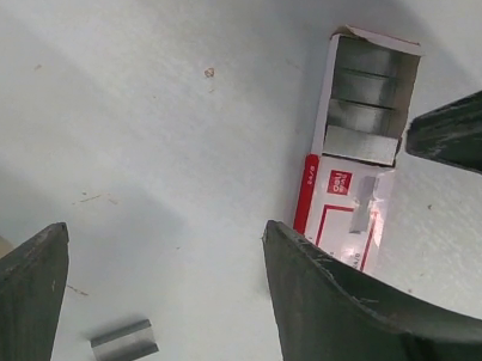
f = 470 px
With the gripper as reference, the slid-open red-and-white box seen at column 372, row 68 sits to the right.
Along the gripper's pointing direction, the slid-open red-and-white box lies ahead of the fingertips by 8.3cm.
